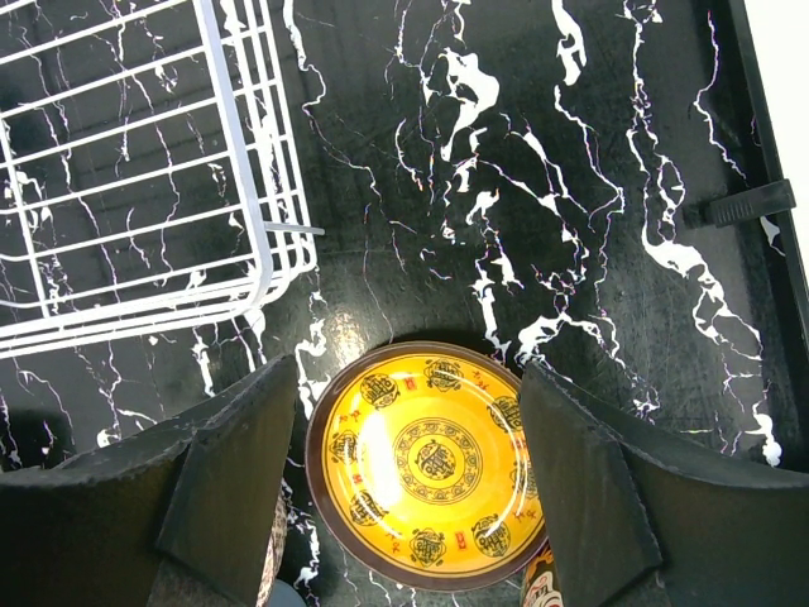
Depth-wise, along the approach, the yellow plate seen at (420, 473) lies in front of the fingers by 0.04 m.
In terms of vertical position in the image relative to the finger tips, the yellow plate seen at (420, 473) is further down.
